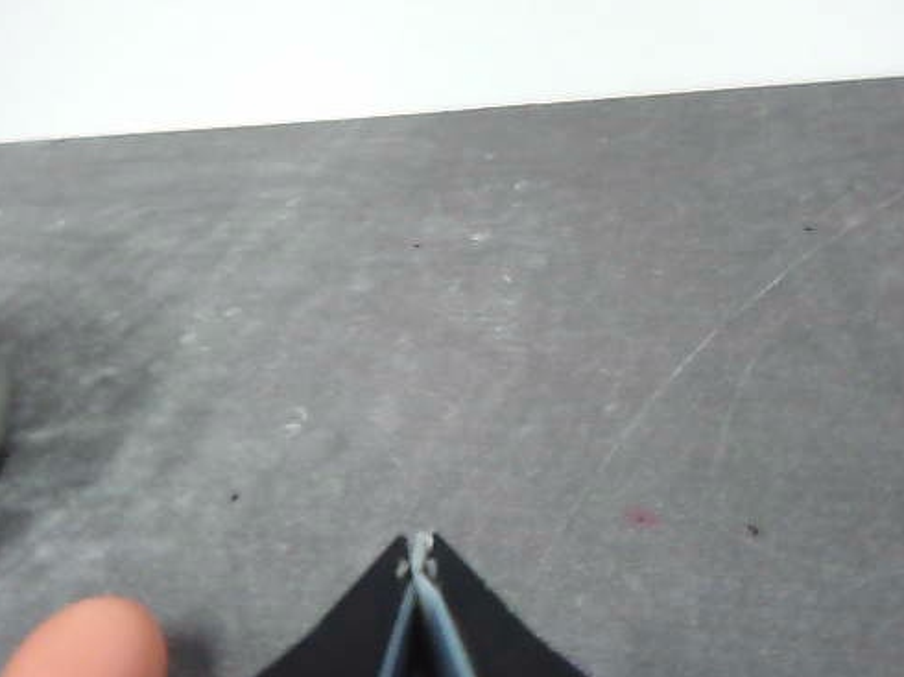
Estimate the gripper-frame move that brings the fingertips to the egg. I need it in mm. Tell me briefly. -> Roughly 88 millimeters to the left, 76 millimeters down and 71 millimeters forward.
